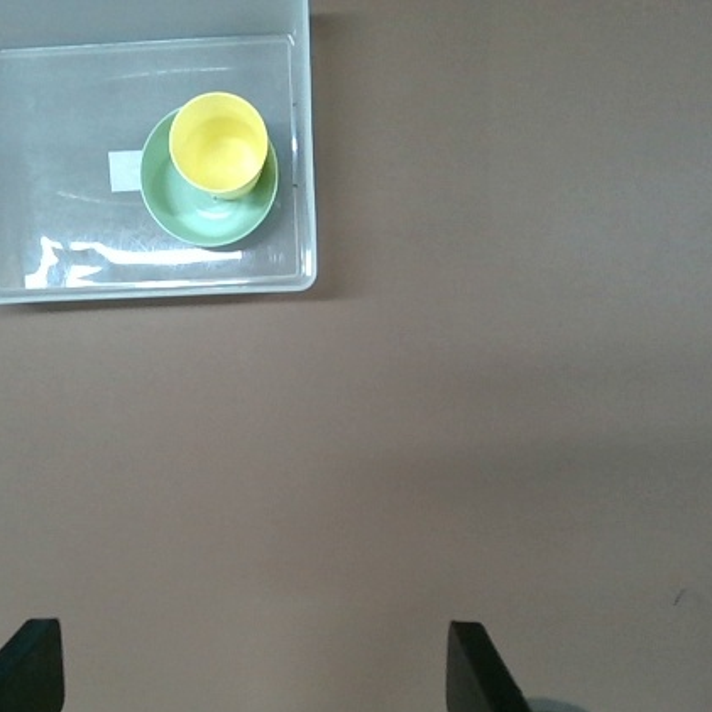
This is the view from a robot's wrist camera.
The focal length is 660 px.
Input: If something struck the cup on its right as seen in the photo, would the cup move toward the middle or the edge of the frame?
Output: the edge
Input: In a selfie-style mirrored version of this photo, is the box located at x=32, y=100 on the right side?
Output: yes
